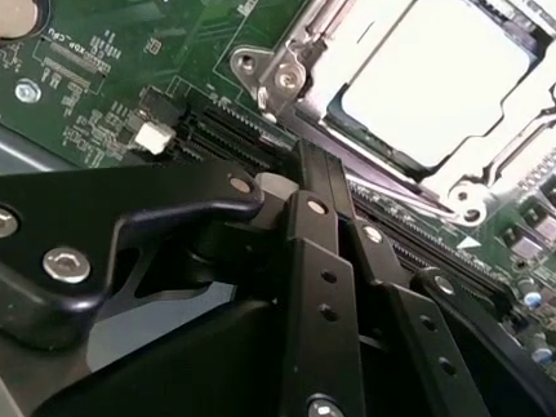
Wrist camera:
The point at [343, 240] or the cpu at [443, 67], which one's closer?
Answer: point at [343, 240]
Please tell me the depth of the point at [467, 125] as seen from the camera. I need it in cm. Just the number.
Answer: 15.5
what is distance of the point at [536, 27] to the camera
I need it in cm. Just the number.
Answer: 14.2
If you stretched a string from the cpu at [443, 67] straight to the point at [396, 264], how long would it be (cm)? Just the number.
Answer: 6.3
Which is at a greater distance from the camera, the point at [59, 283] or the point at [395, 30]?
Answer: point at [395, 30]
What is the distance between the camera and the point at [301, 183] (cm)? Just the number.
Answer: 13.4
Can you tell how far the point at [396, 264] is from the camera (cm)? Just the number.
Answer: 11.7
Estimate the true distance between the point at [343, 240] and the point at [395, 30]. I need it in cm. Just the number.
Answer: 6.1
